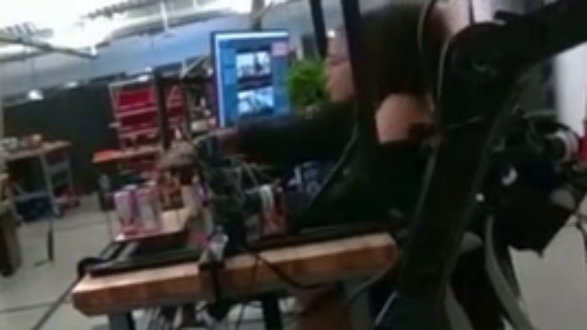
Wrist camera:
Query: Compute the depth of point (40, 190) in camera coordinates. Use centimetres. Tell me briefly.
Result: Point (40, 190) has a depth from the camera of 540.0 cm.
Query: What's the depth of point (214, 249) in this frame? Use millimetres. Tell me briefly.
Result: The range from the camera to point (214, 249) is 1692 mm.
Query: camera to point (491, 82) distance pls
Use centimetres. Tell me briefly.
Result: In camera coordinates, point (491, 82) has a depth of 58.4 cm.
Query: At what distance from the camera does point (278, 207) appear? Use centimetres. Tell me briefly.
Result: The depth of point (278, 207) is 175.9 cm.
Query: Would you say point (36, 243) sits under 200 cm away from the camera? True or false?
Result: False
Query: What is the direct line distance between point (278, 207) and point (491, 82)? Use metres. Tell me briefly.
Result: Point (278, 207) and point (491, 82) sit about 1.202 m from each other.
